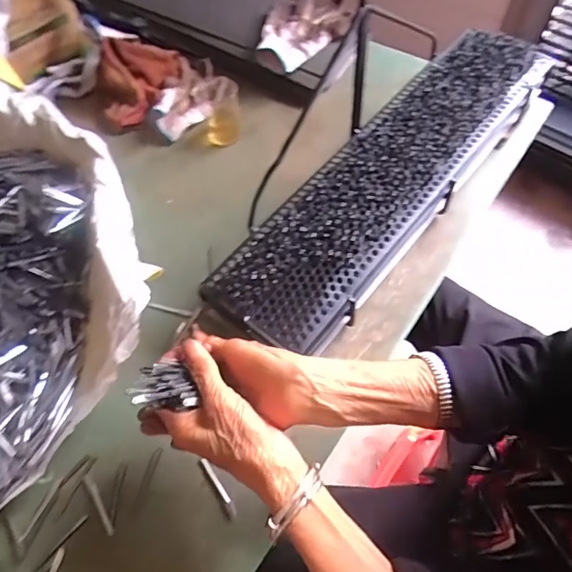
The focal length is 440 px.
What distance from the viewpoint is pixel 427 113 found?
0.590 m

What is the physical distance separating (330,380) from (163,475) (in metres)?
0.224

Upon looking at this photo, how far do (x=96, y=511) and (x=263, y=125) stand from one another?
587 mm

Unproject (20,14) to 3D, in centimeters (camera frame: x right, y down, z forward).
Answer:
(-42.7, -43.6, 71.1)

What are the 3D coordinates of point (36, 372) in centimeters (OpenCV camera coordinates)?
(-28.5, 9.9, 50.7)

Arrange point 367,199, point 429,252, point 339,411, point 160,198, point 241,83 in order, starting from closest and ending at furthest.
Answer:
point 339,411, point 367,199, point 429,252, point 160,198, point 241,83

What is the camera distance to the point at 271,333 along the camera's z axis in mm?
468

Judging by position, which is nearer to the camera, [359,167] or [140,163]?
[359,167]

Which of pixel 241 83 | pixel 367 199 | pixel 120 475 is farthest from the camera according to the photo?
pixel 241 83

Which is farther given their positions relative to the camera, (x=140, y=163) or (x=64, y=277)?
(x=140, y=163)

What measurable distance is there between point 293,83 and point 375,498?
64.0 centimetres

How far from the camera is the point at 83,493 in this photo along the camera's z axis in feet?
1.492

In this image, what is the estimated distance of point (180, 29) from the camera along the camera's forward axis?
0.811 m

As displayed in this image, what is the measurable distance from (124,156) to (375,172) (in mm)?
403

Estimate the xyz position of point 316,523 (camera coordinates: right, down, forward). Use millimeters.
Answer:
(22, 172, 320)

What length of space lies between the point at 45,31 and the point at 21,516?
2.409 ft

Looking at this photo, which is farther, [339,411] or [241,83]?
[241,83]

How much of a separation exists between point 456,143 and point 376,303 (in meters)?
0.232

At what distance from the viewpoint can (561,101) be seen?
1.218 meters

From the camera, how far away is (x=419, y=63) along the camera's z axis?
804 millimetres

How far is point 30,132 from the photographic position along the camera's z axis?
67.1cm

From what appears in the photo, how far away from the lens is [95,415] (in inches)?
18.72

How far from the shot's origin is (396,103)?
24.35 inches
